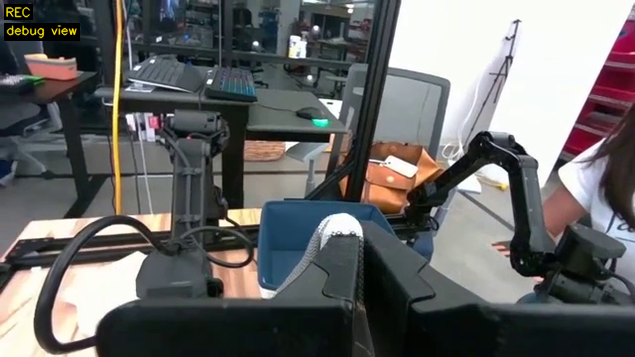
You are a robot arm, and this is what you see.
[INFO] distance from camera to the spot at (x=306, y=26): 3.06 m
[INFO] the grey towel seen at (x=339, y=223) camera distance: 0.10 m
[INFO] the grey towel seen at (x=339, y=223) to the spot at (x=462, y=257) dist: 1.96 m
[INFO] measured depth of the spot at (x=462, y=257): 1.83 m
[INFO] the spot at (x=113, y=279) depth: 0.58 m
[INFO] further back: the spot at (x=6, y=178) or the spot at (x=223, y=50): the spot at (x=223, y=50)
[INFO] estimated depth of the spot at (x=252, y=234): 0.78 m
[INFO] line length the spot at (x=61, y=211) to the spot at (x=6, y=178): 0.51 m
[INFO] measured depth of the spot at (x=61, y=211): 1.81 m
